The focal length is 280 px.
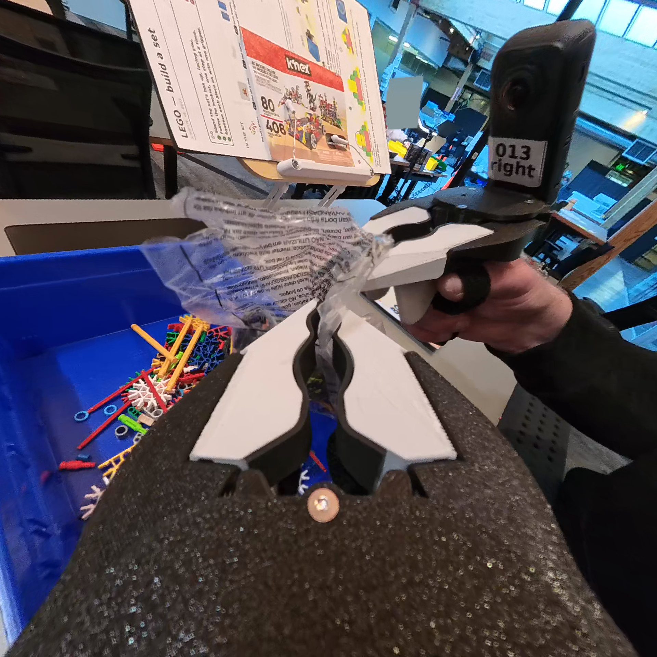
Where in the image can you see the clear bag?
(263, 245)

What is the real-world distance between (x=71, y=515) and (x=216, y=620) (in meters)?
0.247

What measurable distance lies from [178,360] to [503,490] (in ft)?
1.006

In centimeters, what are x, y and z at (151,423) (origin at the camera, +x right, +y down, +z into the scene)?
(-16.2, 8.7, 25.3)

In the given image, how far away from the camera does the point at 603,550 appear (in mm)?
244

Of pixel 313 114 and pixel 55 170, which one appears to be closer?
pixel 313 114

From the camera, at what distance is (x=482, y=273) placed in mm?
169

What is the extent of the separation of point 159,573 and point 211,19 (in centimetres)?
48.2

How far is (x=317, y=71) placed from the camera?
422mm

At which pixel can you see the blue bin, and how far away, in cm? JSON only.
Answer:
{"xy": [64, 320], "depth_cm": 26.4}

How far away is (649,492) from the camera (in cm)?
24.5

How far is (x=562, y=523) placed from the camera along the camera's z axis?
0.305 m

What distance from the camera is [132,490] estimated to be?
0.188 ft

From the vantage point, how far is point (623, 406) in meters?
0.275

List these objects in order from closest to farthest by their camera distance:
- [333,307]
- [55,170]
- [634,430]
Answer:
1. [333,307]
2. [634,430]
3. [55,170]

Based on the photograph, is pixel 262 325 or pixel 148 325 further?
pixel 148 325

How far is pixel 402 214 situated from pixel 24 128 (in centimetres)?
134.2

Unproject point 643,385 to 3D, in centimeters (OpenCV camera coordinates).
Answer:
(30.7, 5.6, 26.9)

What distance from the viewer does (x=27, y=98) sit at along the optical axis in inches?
31.93
